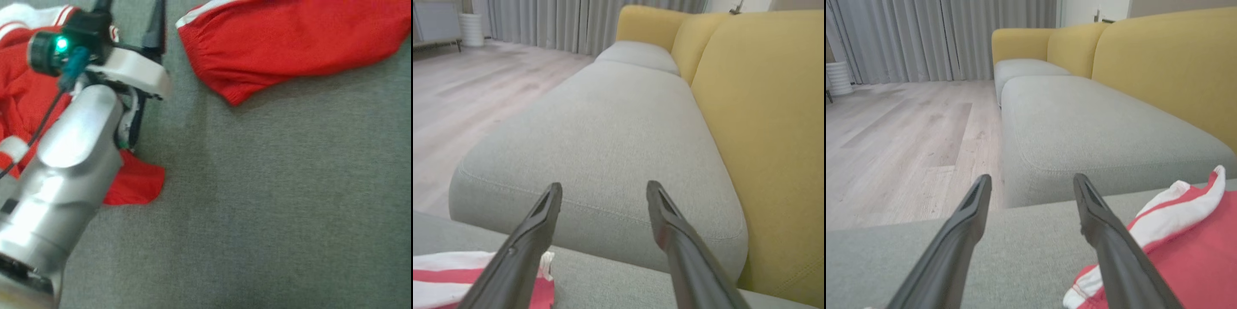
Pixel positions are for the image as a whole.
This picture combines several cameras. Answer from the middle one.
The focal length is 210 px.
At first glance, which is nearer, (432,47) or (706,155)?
(706,155)

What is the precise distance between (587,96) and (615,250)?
1.535 feet

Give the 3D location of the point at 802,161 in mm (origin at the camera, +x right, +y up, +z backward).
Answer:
(297, -11, -357)

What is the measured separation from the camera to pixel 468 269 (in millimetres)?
177

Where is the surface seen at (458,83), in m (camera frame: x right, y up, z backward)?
(-1.212, 0.545, -1.532)

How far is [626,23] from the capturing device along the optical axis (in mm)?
2233

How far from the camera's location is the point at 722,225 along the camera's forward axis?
0.352 metres

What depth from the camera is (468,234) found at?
23.5 cm

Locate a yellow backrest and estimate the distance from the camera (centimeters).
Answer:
(789, 128), 40.7 centimeters

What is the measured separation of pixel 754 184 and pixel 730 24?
0.784 meters

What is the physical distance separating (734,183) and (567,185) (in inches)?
15.69

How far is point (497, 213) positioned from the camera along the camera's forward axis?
33.6 cm

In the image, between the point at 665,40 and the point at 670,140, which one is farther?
the point at 665,40

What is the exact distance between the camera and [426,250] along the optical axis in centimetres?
20.0

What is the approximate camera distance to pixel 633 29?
2243mm

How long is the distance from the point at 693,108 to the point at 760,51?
0.776 feet

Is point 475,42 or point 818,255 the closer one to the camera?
point 818,255

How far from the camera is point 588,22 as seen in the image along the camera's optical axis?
2.956 m
